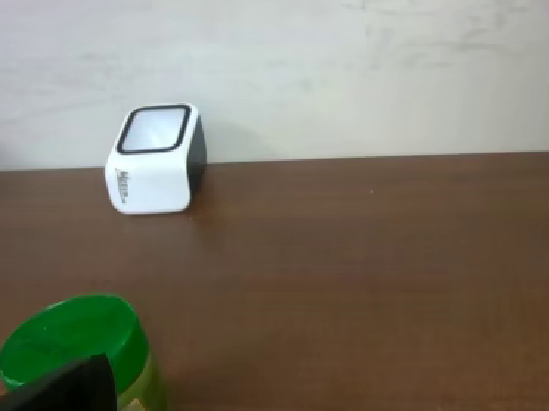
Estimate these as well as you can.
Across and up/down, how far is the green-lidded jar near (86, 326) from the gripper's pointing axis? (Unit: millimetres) To line the gripper up with the green-lidded jar near (86, 326) in its own frame, it should move 129 millimetres left and 83 millimetres down.
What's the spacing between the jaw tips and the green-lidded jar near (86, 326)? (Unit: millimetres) From the end effector fingertips to the green-lidded jar near (86, 326) it is 199 millimetres.
